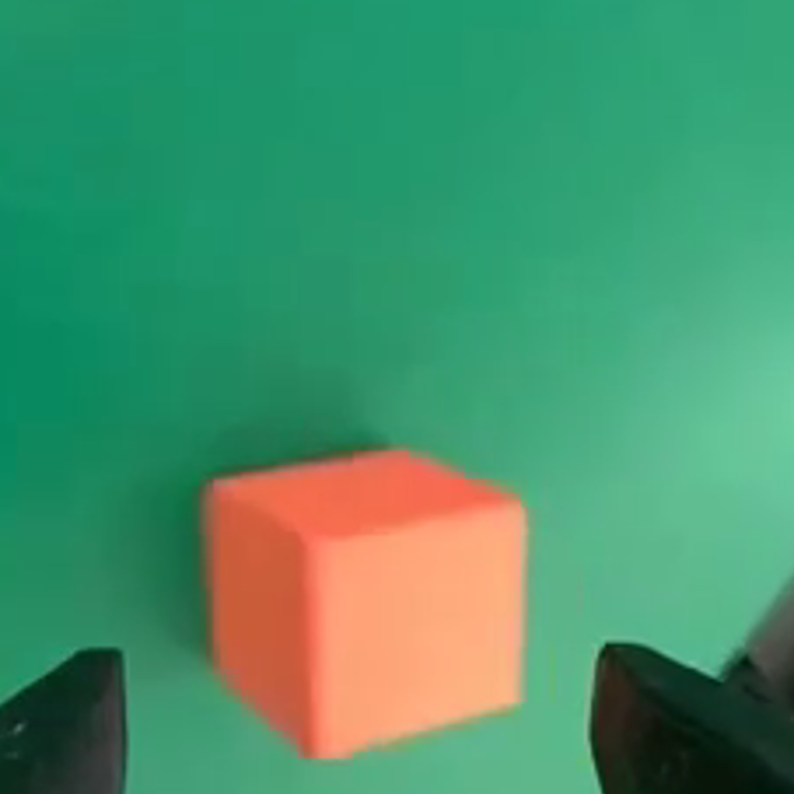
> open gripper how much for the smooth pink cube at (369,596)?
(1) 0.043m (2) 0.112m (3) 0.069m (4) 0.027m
1
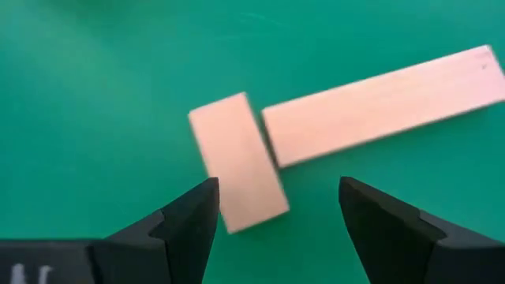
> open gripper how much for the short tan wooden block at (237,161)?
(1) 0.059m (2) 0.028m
2
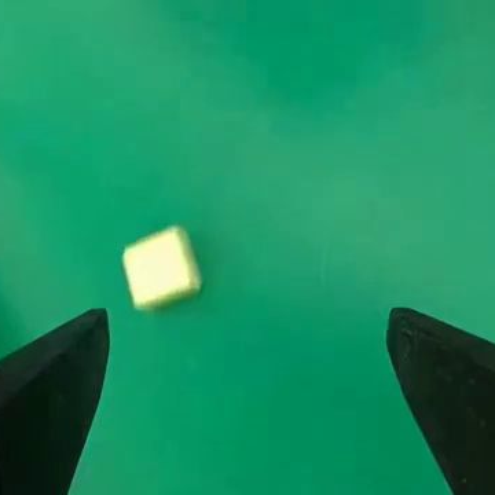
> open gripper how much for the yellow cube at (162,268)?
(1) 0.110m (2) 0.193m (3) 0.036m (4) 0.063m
3
